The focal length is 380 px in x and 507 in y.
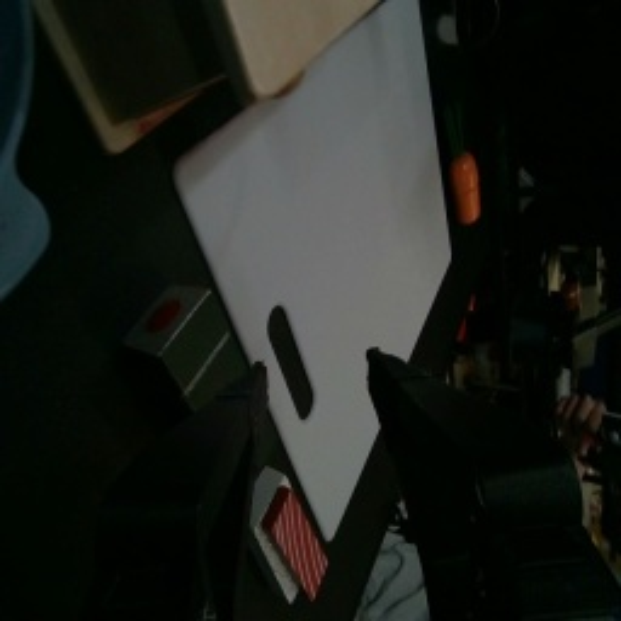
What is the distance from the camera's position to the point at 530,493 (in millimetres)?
72

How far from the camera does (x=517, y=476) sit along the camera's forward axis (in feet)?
0.237

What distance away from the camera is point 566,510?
7.2 centimetres

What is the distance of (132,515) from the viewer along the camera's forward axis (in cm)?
7.0

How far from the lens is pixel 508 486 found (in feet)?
0.236

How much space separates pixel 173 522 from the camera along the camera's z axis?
0.069m
